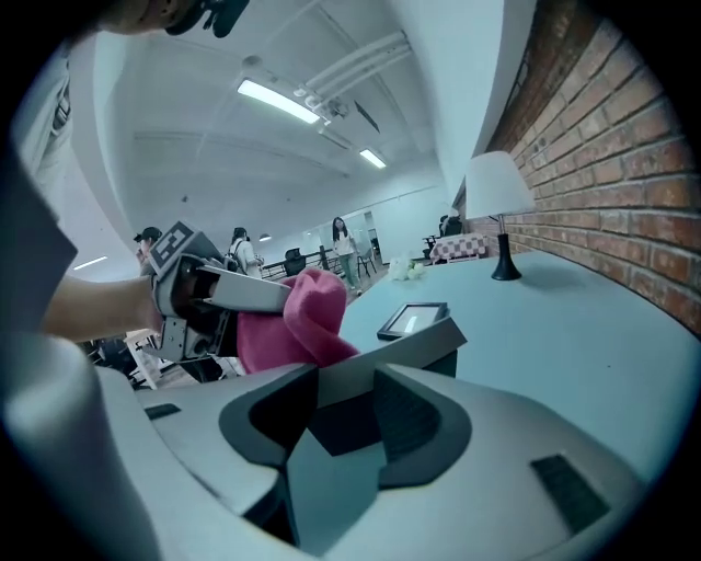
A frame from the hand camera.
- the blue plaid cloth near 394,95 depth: Blue plaid cloth not found.
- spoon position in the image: Not in the image.
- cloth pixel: 300,323
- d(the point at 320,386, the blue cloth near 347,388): No blue cloth visible.
